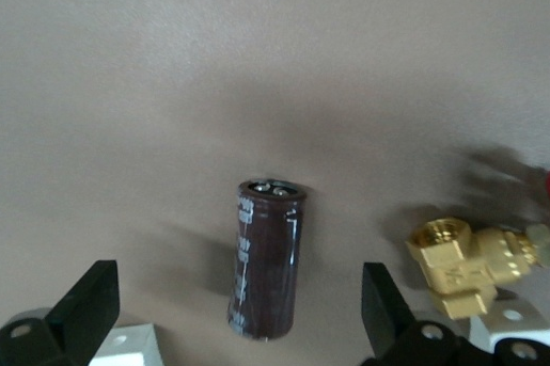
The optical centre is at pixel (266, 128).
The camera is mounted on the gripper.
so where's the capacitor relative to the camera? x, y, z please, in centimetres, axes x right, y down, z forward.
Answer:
(0.2, 3.0, 16.5)
